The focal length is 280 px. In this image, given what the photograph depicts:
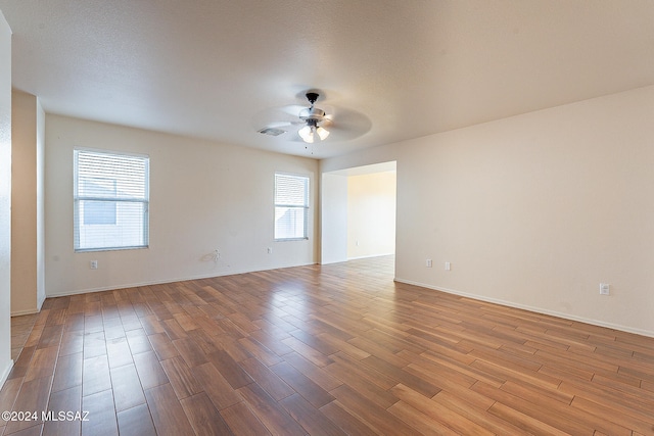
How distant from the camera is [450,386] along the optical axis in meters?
2.00

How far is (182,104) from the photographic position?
353 centimetres

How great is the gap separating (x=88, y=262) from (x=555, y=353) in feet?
19.5

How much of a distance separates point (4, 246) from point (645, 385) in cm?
483

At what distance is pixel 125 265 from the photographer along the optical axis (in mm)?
4527

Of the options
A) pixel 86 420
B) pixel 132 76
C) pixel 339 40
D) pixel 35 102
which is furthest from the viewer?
pixel 35 102

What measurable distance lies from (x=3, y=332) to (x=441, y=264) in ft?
16.3

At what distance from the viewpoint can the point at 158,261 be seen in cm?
483

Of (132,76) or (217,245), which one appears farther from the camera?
(217,245)

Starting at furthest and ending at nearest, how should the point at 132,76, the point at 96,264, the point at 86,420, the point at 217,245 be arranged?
the point at 217,245, the point at 96,264, the point at 132,76, the point at 86,420

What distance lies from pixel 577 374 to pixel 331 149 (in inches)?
191

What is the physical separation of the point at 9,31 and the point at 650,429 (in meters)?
4.98

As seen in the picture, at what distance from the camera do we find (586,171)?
3.26 m

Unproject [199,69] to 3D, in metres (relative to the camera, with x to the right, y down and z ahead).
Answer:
(-1.22, -1.42, 2.67)

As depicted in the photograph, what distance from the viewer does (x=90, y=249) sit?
429 centimetres

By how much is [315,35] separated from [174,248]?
4342 millimetres

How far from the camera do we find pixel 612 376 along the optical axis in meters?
2.16

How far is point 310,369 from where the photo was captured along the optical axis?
7.29 feet

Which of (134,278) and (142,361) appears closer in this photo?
(142,361)

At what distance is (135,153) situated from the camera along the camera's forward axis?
4.59 meters

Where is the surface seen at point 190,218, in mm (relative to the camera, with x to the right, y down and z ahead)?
(-2511, 0, 5148)

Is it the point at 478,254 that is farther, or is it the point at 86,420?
the point at 478,254

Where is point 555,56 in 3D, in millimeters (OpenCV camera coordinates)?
(1933, -1367, 2367)
